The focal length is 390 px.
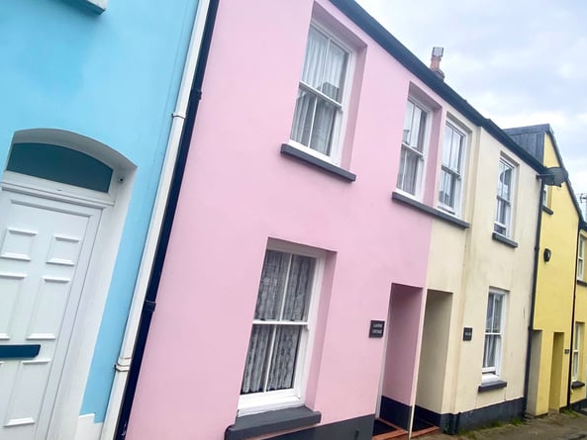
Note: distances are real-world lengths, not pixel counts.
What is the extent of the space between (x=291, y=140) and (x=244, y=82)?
103 cm

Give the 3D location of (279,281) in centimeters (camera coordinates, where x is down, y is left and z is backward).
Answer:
(77, 17, -494)

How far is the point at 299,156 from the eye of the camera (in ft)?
15.6

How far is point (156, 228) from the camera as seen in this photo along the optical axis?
3.54 metres

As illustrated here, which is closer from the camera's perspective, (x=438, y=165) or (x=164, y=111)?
(x=164, y=111)

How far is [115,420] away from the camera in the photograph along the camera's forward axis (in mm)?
3305

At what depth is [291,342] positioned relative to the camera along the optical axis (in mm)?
5102

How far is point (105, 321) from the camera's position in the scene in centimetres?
331

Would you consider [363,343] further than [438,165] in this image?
No

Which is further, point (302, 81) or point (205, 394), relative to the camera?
point (302, 81)

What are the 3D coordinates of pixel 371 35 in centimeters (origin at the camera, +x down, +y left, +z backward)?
(-269, -114, -572)

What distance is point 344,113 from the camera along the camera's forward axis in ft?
18.3

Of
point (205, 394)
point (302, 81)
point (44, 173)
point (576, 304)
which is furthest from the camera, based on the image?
point (576, 304)

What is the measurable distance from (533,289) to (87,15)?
1085 cm

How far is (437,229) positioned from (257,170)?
4113 mm

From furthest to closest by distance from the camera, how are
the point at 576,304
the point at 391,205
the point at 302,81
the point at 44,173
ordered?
the point at 576,304
the point at 391,205
the point at 302,81
the point at 44,173

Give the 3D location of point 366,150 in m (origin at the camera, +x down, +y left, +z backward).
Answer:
(-1.00, -1.06, -5.69)

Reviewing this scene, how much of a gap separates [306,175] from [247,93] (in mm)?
1221

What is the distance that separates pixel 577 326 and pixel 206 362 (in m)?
14.1

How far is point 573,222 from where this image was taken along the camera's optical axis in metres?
12.4

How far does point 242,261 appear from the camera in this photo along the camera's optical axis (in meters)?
4.28

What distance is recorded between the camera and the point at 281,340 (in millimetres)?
4987

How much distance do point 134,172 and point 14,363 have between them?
1.79 metres
